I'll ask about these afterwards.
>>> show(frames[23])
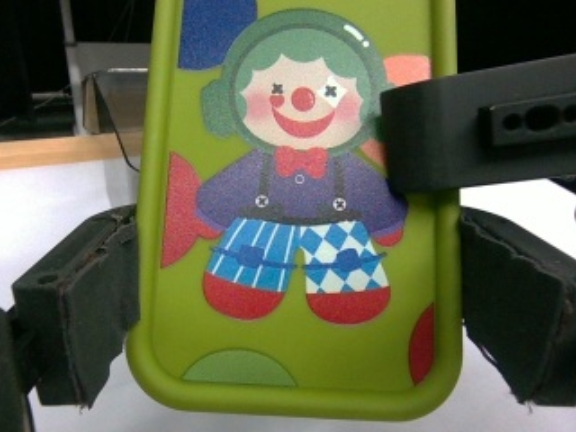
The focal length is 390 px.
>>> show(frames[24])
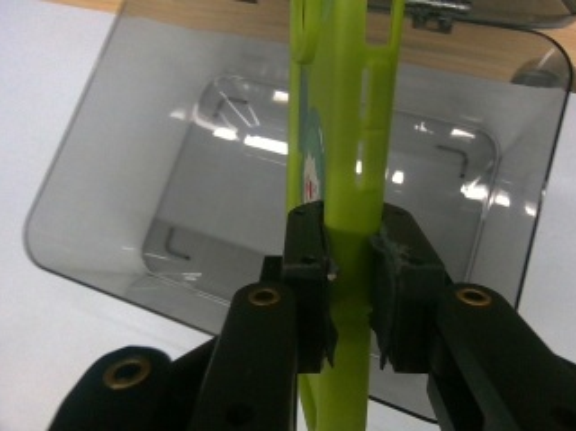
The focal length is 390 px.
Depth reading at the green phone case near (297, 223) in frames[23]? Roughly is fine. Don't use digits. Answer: One hundred two millimetres.
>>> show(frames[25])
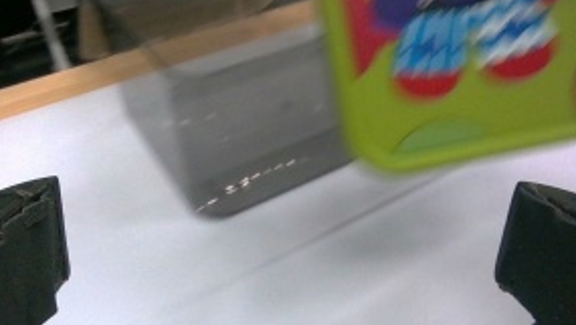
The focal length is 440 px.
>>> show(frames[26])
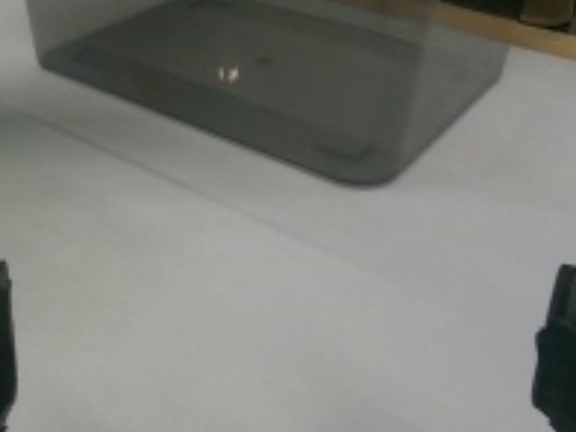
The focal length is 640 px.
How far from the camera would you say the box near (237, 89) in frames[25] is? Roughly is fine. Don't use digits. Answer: Two hundred ten millimetres.
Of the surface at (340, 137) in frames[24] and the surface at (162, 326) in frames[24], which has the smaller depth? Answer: The surface at (340, 137) in frames[24].
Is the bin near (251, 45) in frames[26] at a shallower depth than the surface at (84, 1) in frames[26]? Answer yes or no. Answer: Yes.
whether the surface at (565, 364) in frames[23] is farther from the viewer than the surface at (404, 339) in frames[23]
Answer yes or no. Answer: No.
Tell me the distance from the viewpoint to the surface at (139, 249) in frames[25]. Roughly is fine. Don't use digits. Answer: Two hundred thirty-nine millimetres.
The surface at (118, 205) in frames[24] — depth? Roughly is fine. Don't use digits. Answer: Two hundred fifty-eight millimetres.
